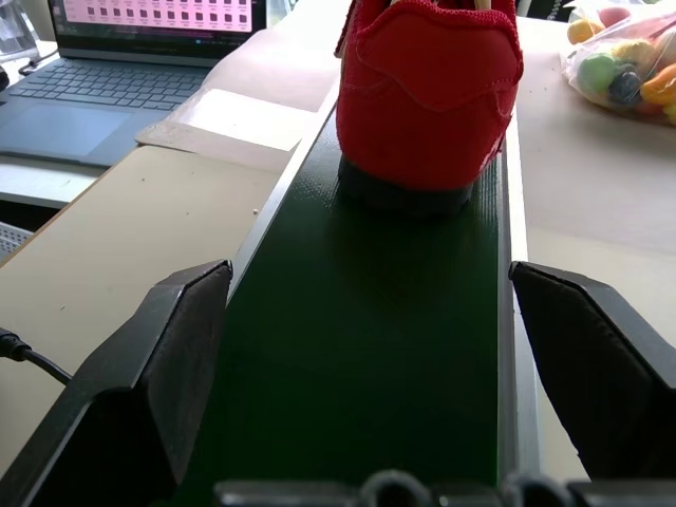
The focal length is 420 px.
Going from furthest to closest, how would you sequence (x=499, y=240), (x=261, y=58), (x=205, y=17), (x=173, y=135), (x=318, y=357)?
1. (x=205, y=17)
2. (x=261, y=58)
3. (x=173, y=135)
4. (x=499, y=240)
5. (x=318, y=357)

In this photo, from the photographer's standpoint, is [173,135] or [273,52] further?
[273,52]

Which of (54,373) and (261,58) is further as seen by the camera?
(261,58)

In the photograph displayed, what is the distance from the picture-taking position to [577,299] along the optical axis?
0.250ft

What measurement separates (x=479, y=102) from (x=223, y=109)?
10.10 inches

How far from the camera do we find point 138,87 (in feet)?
1.749

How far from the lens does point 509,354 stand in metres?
0.115

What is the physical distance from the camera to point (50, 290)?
0.686ft

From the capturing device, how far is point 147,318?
0.070m

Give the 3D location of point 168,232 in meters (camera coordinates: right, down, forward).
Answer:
(-0.096, -0.013, 0.237)

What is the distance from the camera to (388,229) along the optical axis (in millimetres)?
148

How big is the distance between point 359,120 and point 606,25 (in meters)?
0.399

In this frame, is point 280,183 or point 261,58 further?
point 261,58

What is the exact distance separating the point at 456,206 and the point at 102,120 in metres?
0.465

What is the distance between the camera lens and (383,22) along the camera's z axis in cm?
12.8

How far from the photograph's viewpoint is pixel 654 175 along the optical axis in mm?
287

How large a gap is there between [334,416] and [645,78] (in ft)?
1.192

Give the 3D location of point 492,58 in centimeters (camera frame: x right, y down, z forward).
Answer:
(4.6, -5.9, 12.2)

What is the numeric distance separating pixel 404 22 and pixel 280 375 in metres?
0.109

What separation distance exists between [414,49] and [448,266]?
0.069 meters

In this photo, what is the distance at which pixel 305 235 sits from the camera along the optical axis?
0.146m

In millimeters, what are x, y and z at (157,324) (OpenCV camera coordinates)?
(-29, 11, 68)

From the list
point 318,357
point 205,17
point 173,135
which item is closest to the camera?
point 318,357
